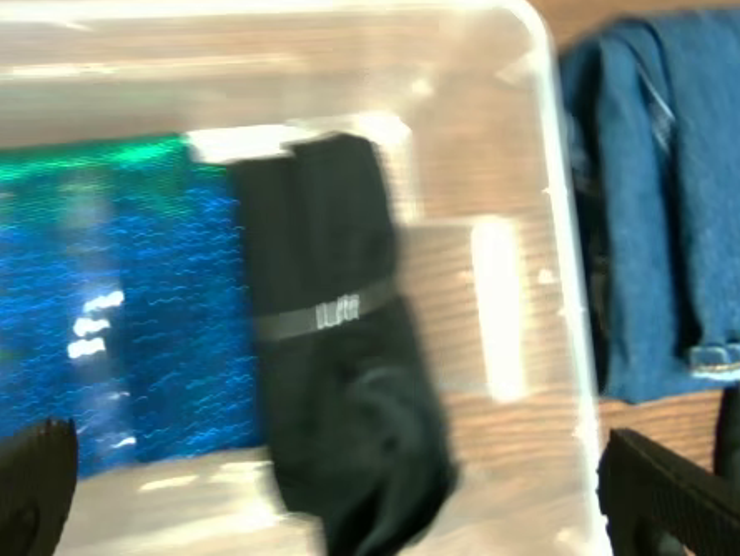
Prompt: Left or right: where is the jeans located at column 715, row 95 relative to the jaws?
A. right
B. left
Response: A.

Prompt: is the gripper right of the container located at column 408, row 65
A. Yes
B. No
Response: B.

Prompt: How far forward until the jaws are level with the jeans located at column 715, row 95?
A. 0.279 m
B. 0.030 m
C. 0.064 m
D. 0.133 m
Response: A.

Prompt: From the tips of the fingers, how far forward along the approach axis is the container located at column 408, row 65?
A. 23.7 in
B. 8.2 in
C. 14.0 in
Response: B.

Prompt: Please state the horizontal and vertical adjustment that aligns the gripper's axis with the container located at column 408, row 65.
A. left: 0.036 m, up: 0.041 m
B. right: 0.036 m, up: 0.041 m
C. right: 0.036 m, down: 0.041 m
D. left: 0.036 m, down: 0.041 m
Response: B.

